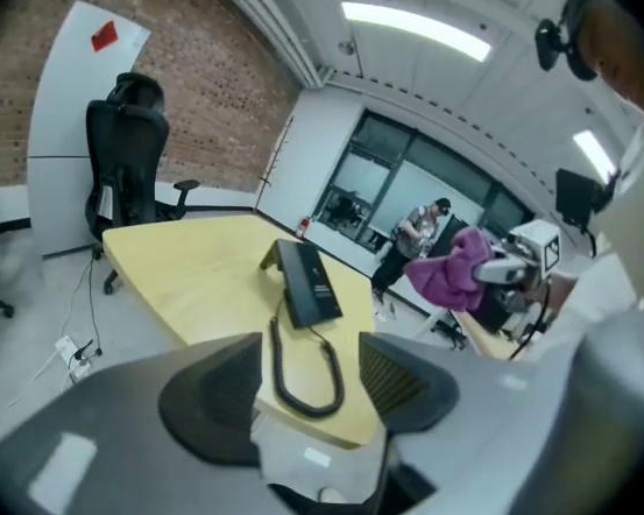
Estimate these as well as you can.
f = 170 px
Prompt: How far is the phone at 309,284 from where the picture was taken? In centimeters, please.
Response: 32.7 cm

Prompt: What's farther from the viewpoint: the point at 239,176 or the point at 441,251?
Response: the point at 239,176

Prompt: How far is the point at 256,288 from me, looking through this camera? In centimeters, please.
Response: 32.2 cm

